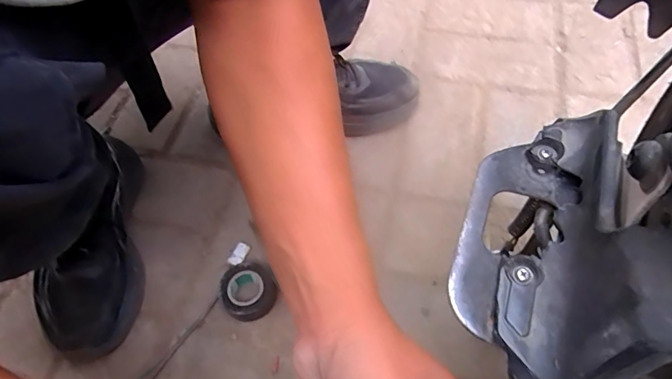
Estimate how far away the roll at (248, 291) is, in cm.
50.4
